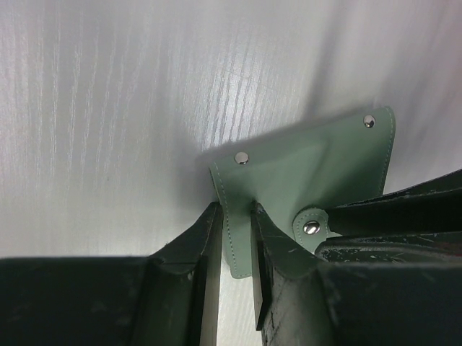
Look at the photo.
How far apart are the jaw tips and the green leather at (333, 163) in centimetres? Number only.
5.7
